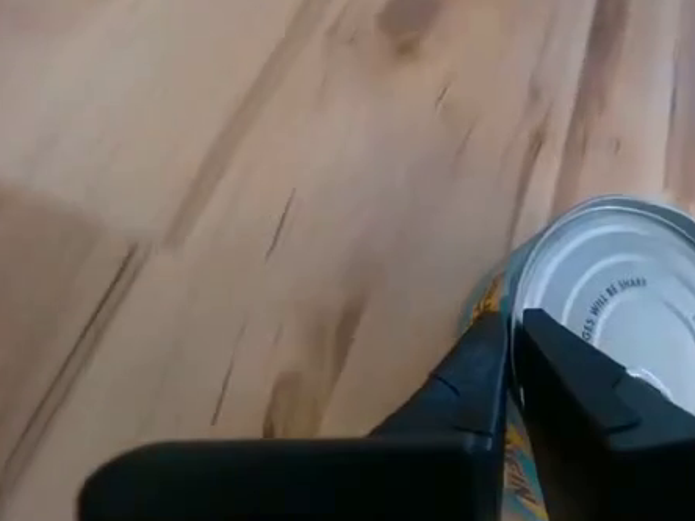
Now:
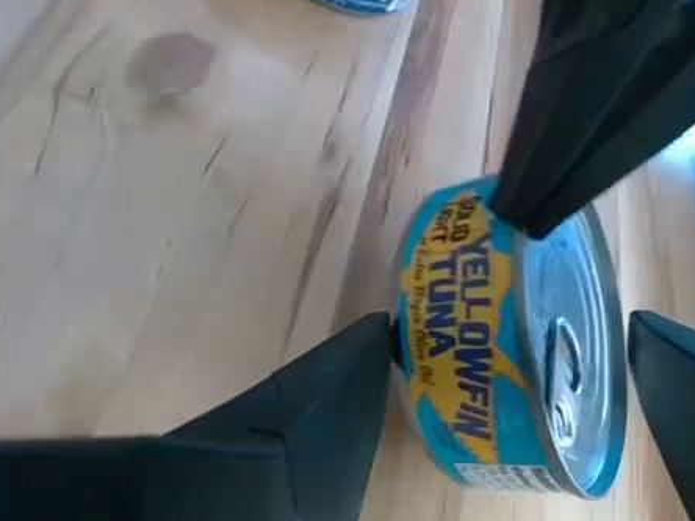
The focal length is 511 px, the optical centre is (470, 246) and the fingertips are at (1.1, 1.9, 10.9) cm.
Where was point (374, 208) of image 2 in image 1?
[579, 143]
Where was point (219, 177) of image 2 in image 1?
[447, 110]
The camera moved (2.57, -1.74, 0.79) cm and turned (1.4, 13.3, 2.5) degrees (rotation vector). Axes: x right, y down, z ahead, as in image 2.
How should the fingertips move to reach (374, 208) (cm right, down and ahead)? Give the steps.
Match in image 1: (579, 143)
Lens distortion: small
With the camera's turn undone = (579, 143) rotated by (-1.4, -13.3, -2.5) degrees = (454, 156)
Parallax in x = 454 − 374 = 80 px
Pixels from centre = 454 − 470 = -16 px
Depth = (focal length × move right − pixels from centre × move ahead) / parallax = (511 × 2.57 − (-16) × 0.79) / 80 = (1313.27 − (-12.64)) / 80 = 1325.91 / 80 = 16.6 cm
Right of the camera = (x − centre x) × depth / focal length = (374 − 470) × 16.6 / 511 = -3.1 cm
Down from the camera = (y − centre y) × depth / focal length = (208 − 246) × 16.6 / 511 = -1.2 cm
Offset = (right, down, depth) − fingertips = (-3.1, -1.2, 16.6) − (1.1, 1.9, 10.9) = (-4.2, -3.1, 5.7) cm
Would closing now pinch that exact spot? no
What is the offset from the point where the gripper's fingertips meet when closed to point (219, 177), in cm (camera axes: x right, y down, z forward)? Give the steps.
Match in image 1: (447, 110)
Lens distortion: small
With the camera's turn undone = (447, 110) rotated by (-1.4, -13.3, -2.5) degrees = (319, 122)
Parallax in x = 319 − 219 = 100 px
Pixels from centre = 319 − 470 = -151 px
Depth = (focal length × move right − pixels from centre × move ahead) / parallax = (511 × 2.57 − (-151) × 0.79) / 100 = (1313.27 − (-119.29)) / 100 = 1432.56 / 100 = 14.3 cm
Right of the camera = (x − centre x) × depth / focal length = (219 − 470) × 14.3 / 511 = -7.0 cm
Down from the camera = (y − centre y) × depth / focal length = (177 − 246) × 14.3 / 511 = -1.9 cm
Offset = (right, down, depth) − fingertips = (-7.0, -1.9, 14.3) − (1.1, 1.9, 10.9) = (-8.1, -3.8, 3.4) cm
Would closing now pinch that exact spot? no
